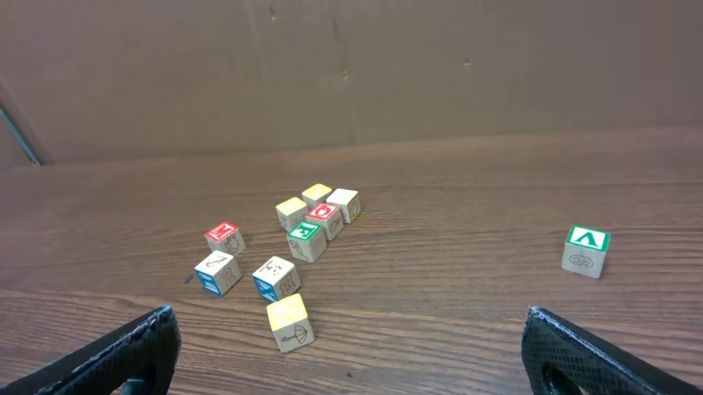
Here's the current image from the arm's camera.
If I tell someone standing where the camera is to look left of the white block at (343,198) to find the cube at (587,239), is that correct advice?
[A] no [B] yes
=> A
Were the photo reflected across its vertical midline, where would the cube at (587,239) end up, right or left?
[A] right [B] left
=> B
